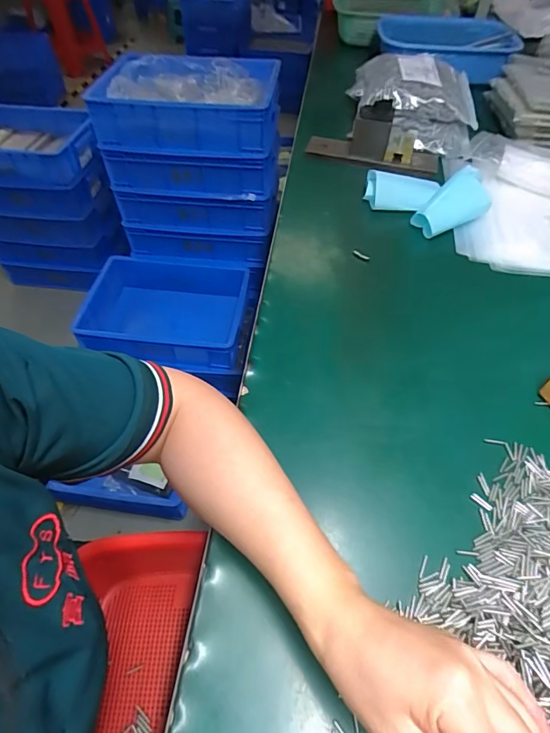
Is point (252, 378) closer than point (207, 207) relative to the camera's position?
Yes

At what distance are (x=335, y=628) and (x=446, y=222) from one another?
1.712 ft

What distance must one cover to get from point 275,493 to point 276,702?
126 mm

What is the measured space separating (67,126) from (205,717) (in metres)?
1.69

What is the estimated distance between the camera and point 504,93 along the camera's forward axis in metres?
0.75

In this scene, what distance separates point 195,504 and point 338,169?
57.8 centimetres

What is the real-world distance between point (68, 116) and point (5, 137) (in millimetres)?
213

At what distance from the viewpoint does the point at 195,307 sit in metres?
1.30

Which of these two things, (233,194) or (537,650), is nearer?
(537,650)

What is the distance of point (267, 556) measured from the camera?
0.28 metres

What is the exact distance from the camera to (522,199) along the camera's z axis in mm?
633

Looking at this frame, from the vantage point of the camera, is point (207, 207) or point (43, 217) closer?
point (207, 207)

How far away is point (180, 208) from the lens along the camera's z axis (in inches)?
43.68

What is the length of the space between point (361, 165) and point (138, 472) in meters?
0.87

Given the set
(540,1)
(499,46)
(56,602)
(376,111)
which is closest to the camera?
(56,602)

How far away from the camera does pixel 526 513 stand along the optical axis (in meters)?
0.35

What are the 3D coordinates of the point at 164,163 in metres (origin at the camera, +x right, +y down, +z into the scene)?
(-0.262, -0.482, 1.021)

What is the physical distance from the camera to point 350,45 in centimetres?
108.5

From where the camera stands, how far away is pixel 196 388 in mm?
356

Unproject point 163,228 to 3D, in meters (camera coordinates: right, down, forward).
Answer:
(-0.300, -0.371, 1.154)

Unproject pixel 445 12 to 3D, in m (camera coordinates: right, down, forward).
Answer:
(0.386, -0.800, 0.974)

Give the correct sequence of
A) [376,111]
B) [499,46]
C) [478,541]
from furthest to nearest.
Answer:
[499,46]
[376,111]
[478,541]

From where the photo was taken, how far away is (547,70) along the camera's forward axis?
2.459 ft
